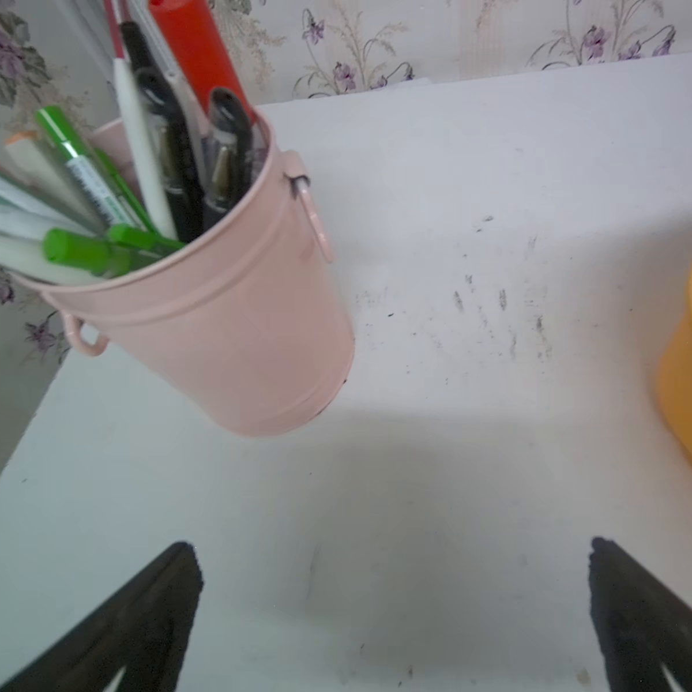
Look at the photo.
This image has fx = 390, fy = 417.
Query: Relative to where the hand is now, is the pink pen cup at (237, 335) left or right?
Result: left
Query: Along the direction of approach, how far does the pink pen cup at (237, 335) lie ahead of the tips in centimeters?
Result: 6.7 centimeters
